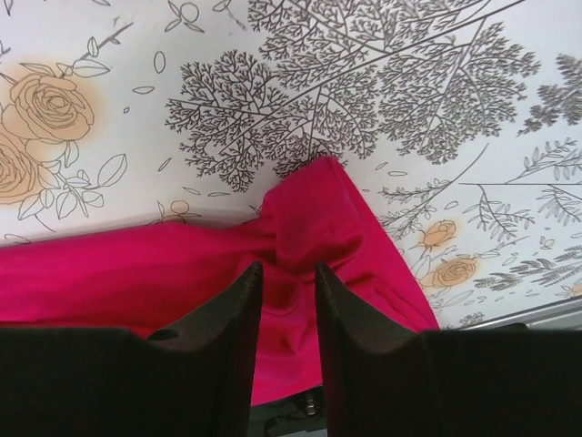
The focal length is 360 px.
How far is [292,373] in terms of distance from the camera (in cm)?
21.7

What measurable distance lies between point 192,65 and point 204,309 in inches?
3.39

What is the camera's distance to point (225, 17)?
117 millimetres

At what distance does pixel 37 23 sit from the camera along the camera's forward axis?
0.370 ft

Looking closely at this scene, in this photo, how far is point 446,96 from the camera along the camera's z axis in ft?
0.469

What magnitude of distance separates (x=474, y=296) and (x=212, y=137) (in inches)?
7.88

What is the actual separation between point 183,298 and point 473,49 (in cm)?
17.0

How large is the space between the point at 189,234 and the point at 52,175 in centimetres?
6.2

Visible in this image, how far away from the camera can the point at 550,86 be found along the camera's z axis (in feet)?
0.473

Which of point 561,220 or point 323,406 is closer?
point 561,220

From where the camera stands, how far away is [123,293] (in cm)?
18.1

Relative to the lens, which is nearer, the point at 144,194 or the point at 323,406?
the point at 144,194

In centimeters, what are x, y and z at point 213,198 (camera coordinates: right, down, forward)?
(-3.6, -1.1, 16.5)

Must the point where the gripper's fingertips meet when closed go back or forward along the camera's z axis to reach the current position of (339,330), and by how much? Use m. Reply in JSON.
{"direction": "back", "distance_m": 0.072}

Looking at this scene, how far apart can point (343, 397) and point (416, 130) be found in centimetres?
12.1

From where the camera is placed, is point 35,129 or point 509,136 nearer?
point 35,129

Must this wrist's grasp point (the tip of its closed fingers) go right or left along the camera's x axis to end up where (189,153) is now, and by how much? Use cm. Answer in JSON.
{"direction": "left", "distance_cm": 4.1}

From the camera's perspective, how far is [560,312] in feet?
0.878

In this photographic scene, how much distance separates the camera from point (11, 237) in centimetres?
16.8

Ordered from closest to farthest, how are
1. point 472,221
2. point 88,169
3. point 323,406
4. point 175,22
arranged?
point 175,22, point 88,169, point 472,221, point 323,406

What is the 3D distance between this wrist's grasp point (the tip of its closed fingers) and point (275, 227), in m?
0.024

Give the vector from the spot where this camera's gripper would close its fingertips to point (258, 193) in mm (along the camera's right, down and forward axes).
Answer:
(-14, -32, 16)

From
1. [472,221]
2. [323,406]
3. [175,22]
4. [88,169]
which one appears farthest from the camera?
[323,406]

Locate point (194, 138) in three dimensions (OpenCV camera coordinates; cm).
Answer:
(-3.9, -3.4, 14.4)

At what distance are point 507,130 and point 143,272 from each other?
182 millimetres

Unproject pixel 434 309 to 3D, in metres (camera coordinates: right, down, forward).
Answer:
(0.098, 0.059, 0.244)

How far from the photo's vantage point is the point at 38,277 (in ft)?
0.560
